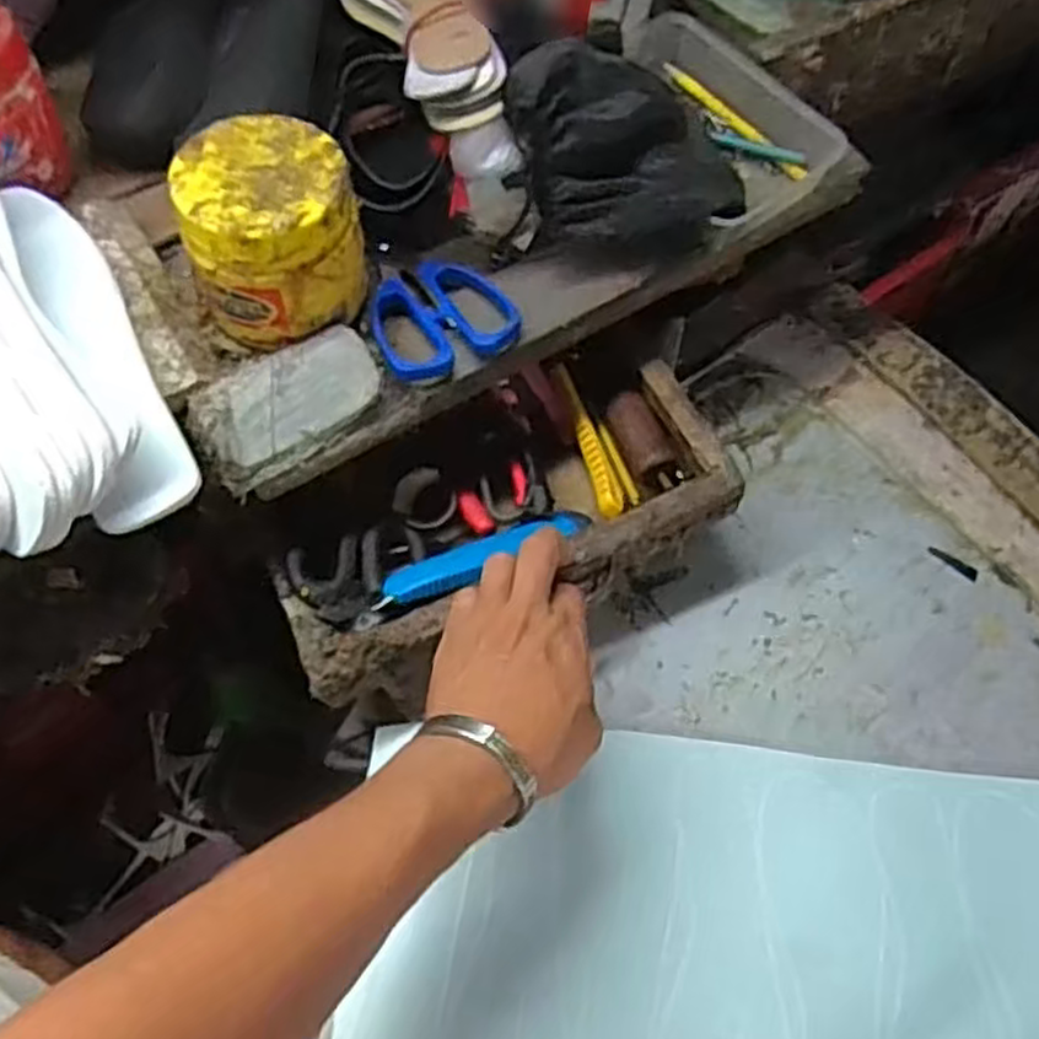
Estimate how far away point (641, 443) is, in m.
0.620
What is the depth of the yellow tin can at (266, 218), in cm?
52.8
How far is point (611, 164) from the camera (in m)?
0.516
